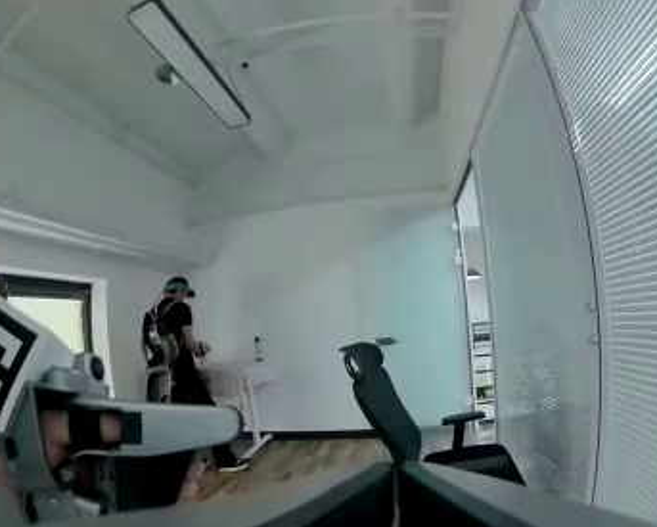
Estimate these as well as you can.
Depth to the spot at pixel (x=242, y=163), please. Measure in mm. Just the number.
3662
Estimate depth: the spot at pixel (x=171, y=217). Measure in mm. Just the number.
3509
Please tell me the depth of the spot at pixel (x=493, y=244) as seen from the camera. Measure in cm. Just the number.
162.7
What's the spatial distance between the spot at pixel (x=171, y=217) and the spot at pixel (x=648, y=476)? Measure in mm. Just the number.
4299
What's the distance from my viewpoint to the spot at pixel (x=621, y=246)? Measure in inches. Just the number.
19.6
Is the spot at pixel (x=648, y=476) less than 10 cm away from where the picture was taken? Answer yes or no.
no
